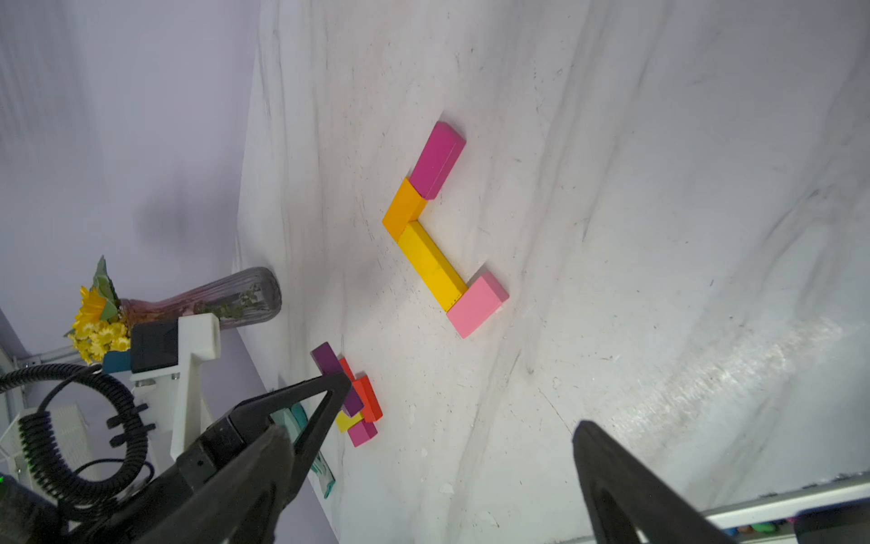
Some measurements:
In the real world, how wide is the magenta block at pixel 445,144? 1.3 inches
